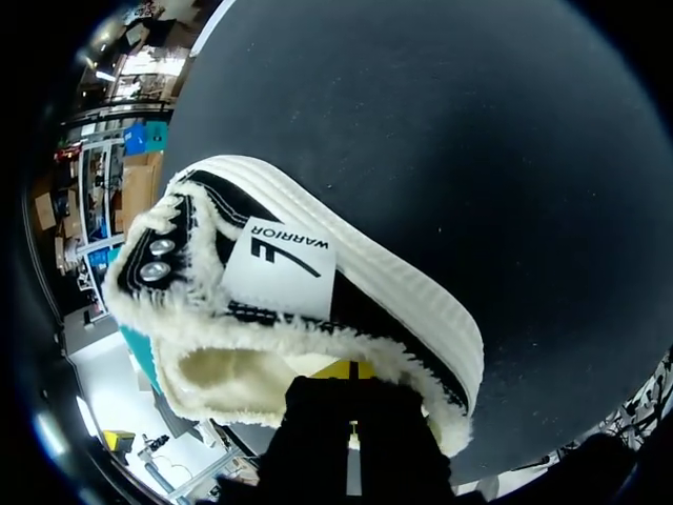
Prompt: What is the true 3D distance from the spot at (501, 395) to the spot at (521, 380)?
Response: 0.015 metres

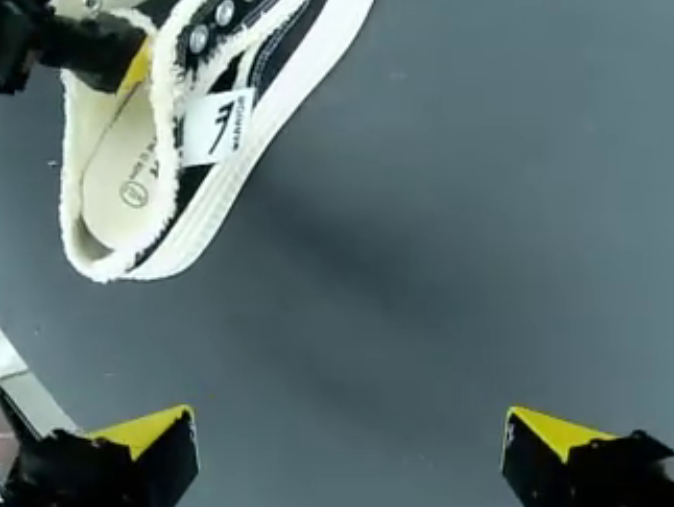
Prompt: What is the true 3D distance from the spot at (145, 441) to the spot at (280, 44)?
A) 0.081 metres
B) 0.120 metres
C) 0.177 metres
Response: C) 0.177 metres

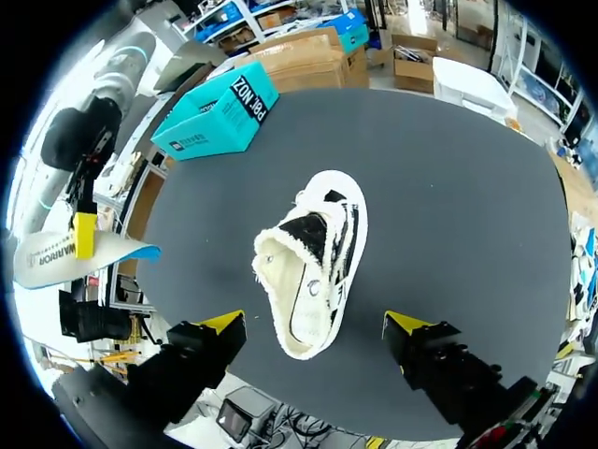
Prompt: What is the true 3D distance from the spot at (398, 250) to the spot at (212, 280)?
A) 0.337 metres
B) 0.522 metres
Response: A) 0.337 metres

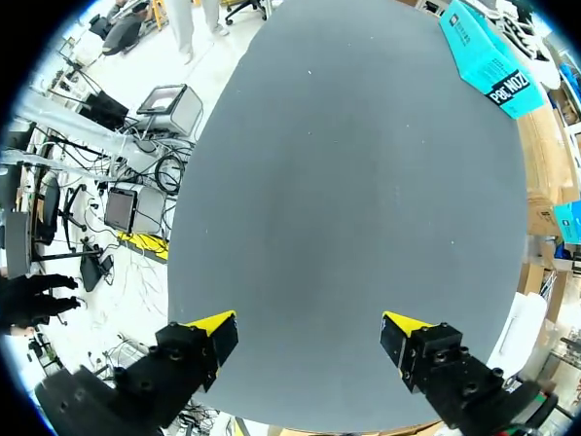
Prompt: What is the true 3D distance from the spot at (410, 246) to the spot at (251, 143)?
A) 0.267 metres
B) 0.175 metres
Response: A) 0.267 metres

